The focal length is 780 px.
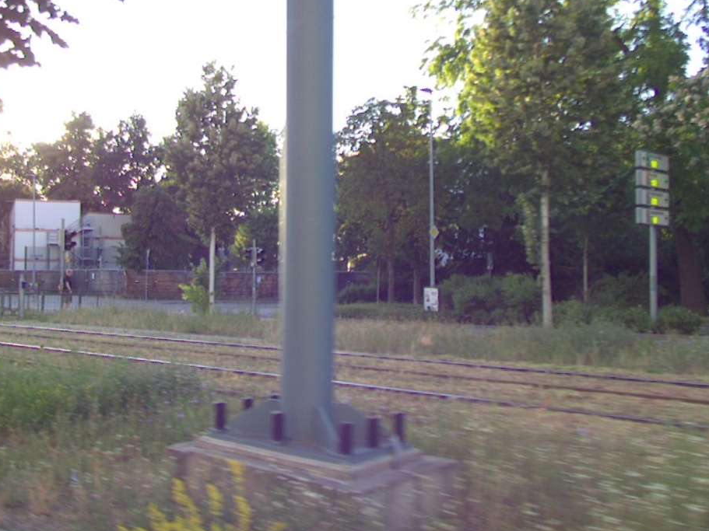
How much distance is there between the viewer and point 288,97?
4550mm

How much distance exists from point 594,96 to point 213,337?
9.25 meters

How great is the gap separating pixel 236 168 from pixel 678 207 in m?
15.1

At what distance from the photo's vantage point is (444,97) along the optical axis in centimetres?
3711

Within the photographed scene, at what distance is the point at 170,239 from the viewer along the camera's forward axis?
2307 inches

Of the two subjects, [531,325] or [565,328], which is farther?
[531,325]

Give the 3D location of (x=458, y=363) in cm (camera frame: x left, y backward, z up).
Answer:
(-150, -1199, -143)

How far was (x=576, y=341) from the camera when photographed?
12837mm

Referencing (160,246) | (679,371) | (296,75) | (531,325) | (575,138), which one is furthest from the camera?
(160,246)

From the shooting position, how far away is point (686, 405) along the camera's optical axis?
327 inches

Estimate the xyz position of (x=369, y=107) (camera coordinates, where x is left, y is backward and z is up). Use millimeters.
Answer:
(-550, -32851, 6412)

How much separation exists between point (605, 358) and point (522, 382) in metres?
2.85

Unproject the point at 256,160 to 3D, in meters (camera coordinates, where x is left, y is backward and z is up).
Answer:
(2.74, -21.33, 2.82)

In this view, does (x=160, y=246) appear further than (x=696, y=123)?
Yes

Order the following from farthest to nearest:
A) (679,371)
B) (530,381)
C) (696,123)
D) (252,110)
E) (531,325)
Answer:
(531,325) > (696,123) > (252,110) > (679,371) > (530,381)

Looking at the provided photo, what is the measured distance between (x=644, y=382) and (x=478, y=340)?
5.02 metres

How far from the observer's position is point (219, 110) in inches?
845

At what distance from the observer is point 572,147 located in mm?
15441

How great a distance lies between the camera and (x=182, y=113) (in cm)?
2113

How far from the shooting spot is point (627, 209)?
2703 centimetres

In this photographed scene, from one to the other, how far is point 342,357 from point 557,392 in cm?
431

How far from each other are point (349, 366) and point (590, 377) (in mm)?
3214

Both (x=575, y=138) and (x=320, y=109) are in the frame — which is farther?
(x=575, y=138)
